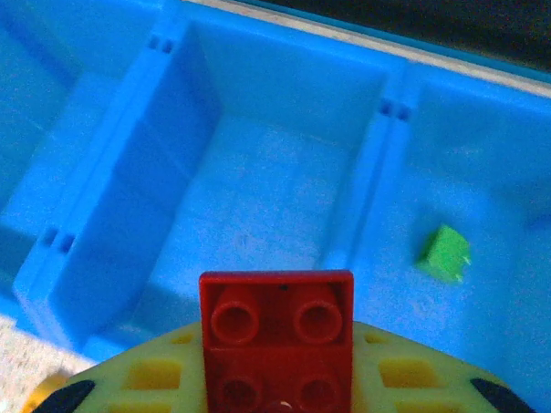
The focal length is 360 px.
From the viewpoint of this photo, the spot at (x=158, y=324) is 284 mm away.
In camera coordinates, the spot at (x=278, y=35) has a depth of 226 mm.
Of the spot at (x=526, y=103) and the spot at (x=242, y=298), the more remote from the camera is the spot at (x=526, y=103).
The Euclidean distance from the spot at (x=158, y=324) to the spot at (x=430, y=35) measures 374 mm.
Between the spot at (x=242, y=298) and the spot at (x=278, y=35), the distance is 201 mm.
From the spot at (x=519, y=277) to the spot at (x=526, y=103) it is 144 mm.
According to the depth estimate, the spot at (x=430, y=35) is 359 mm from the camera.
